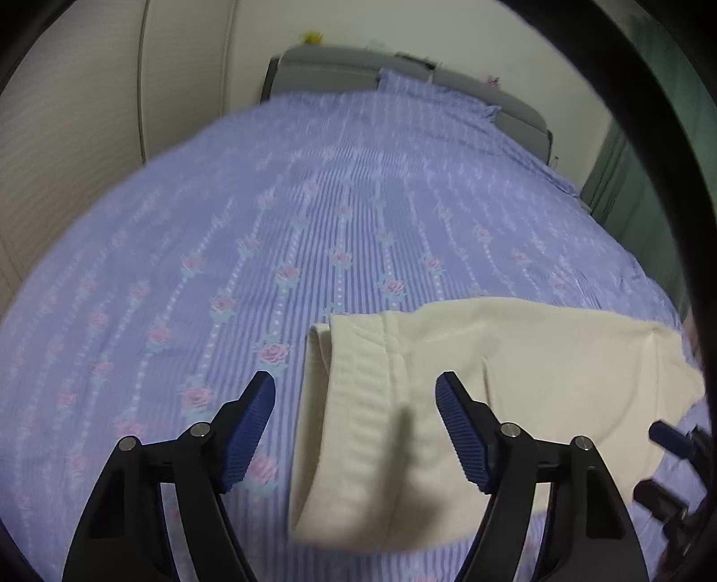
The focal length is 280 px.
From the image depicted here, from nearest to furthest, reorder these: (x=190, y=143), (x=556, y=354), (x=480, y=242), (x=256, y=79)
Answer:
1. (x=556, y=354)
2. (x=480, y=242)
3. (x=190, y=143)
4. (x=256, y=79)

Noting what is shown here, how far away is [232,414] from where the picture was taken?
3.11 inches

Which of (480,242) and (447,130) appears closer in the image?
(480,242)

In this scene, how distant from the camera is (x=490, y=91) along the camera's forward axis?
45.26 inches

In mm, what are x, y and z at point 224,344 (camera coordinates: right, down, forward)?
(-96, 28, 184)

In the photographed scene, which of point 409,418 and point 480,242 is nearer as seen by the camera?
point 409,418

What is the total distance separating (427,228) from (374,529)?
0.32 metres

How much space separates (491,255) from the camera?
31.9cm

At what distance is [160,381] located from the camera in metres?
0.15

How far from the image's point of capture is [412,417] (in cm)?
13.6

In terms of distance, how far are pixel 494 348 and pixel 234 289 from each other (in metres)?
0.22

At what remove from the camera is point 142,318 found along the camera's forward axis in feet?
0.60

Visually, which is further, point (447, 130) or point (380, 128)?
point (447, 130)

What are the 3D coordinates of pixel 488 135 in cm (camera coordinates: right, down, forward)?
(61.7, -79.5, 100.3)

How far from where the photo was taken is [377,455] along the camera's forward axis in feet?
0.39

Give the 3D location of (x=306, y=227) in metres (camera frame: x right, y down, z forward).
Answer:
(-0.053, -0.085, 0.288)

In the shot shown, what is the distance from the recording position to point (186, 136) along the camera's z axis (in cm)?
117.2

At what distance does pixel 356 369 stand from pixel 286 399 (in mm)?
54

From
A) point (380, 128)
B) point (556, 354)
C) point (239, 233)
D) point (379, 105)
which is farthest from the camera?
point (379, 105)

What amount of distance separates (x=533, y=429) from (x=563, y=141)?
233.8cm

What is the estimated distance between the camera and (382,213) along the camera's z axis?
333 millimetres

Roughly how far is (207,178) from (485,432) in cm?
44.5

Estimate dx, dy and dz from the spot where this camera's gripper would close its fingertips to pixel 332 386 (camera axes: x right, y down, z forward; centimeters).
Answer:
(-1.1, 0.5, 0.2)

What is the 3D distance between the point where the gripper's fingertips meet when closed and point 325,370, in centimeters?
4.9

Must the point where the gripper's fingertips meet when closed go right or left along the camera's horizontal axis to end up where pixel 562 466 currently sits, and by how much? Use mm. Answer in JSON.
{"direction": "right", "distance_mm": 64}

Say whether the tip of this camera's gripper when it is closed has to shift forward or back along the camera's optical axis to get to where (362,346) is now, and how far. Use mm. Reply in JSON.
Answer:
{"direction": "forward", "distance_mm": 23}

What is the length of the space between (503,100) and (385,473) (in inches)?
75.13
